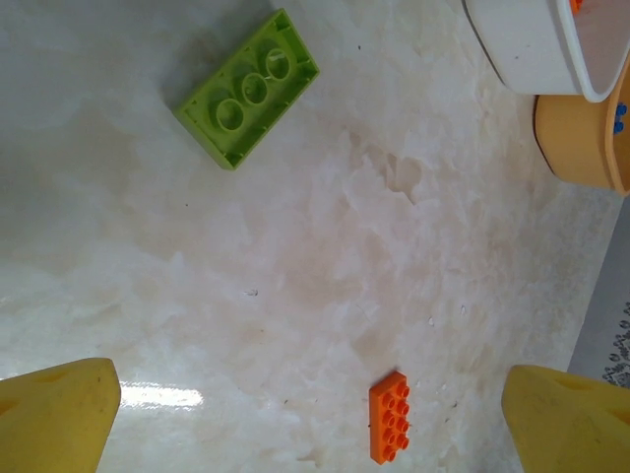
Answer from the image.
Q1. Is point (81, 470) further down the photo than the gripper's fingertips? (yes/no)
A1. Yes.

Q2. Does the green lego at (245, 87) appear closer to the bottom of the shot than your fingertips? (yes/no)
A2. No.

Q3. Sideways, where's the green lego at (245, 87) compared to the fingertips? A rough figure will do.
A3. 28mm to the left.

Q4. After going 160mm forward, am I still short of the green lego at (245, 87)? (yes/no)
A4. no

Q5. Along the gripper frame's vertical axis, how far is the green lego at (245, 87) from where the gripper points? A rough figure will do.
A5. Approximately 58mm up.

